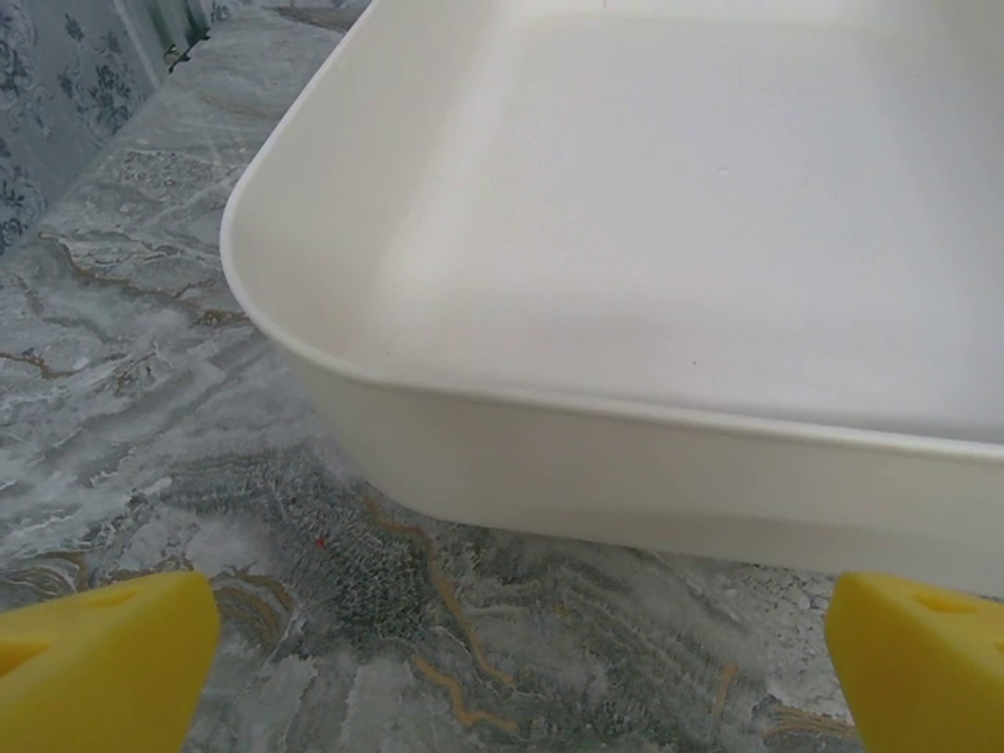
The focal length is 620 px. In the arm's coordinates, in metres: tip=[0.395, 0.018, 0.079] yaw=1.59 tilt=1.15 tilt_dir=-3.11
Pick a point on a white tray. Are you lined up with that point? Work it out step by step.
White tray: pixel (639, 273)
Spot straight below the gripper: (522, 705)
Gap right in the picture ≈ 0.042 m
Gap up in the picture ≈ 0.136 m
Picture right, in the arm's axes = (cos(yaw), sin(yaw)) = (cos(1.59), sin(1.59)) = (-0.019, 1.000)
Picture up, in the arm's axes = (-sin(yaw), cos(yaw)) = (-1.000, -0.019)
Move = gap right * picture right + gap up * picture up = 0.042 * (-0.019, 1.000) + 0.136 * (-1.000, -0.019) = (-0.137, 0.039) m
Target = tip + move = (0.395, 0.018) + (-0.137, 0.039) = (0.258, 0.057) m
Distance to move = sqrt((-0.137)^2 + 0.039^2) = 0.142 m
Lined up (within 0.02 m)? 0.142 >= 0.02, so no
